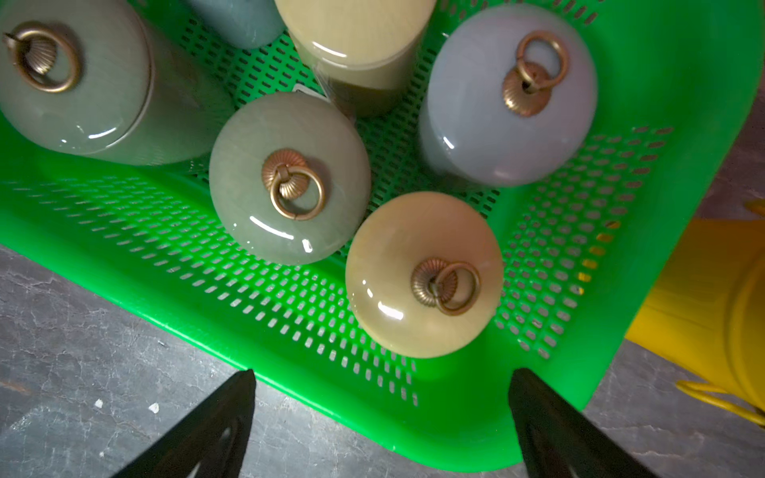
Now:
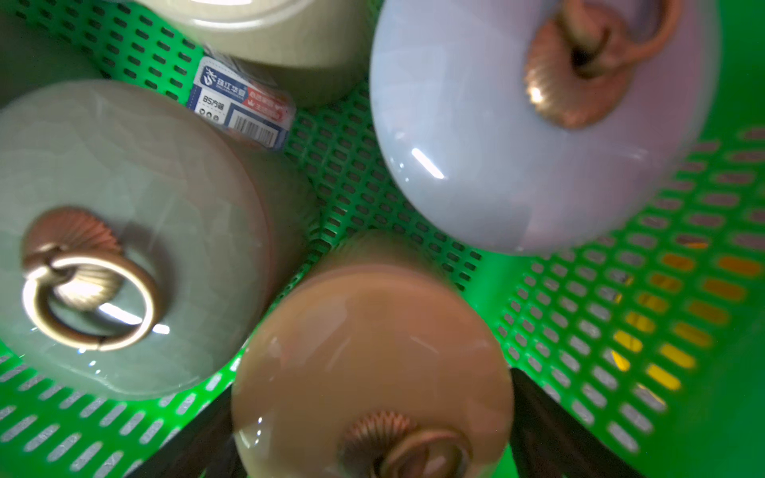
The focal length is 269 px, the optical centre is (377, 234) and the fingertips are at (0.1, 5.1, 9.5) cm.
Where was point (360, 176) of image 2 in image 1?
[398, 165]
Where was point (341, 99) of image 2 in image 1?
[387, 113]
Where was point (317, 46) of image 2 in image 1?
[390, 79]
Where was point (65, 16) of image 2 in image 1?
[207, 56]
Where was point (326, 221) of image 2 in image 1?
[377, 188]
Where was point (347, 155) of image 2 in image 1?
[389, 150]
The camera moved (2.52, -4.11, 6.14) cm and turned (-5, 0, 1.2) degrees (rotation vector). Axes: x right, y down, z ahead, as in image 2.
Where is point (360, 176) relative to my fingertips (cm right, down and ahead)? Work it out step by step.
Same point in image 1: (398, 165)
Lens distortion: small
Corrected for the turn = (398, 165) rotated by (5, 0, -1.2) degrees = (397, 139)
Shift in x = 397 - 360 = 37 px
Pixels from centre = 397 - 377 = 20 px
Depth = (focal length * move right - pixels from centre * move ahead) / shift = (269 * 2.52 - 20 * 6.14) / 37 = (677.88 - 122.8) / 37 = 555.08 / 37 = 15.0 cm
Right of the camera ≈ -0.9 cm
Down from the camera ≈ -3.0 cm
From the fingertips = (right, down, depth) - fingertips = (-0.9, -3.0, 15.0) - (0.1, 5.1, 9.5) = (-1.0, -8.1, 5.5) cm
Is that point where the fingertips would close? no
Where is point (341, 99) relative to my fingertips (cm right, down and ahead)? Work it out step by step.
Same point in image 1: (387, 113)
Lens distortion: small
Corrected for the turn = (387, 113) rotated by (5, 0, -1.2) degrees = (385, 83)
Shift in x = 385 - 341 = 44 px
Pixels from centre = 385 - 377 = 8 px
Depth = (focal length * move right - pixels from centre * move ahead) / shift = (269 * 2.52 - 8 * 6.14) / 44 = (677.88 - 49.12) / 44 = 628.76 / 44 = 14.3 cm
Right of the camera ≈ -1.9 cm
Down from the camera ≈ -6.7 cm
From the fingertips = (right, down, depth) - fingertips = (-1.9, -6.7, 14.3) - (0.1, 5.1, 9.5) = (-2.0, -11.8, 4.8) cm
Is that point where the fingertips would close? no
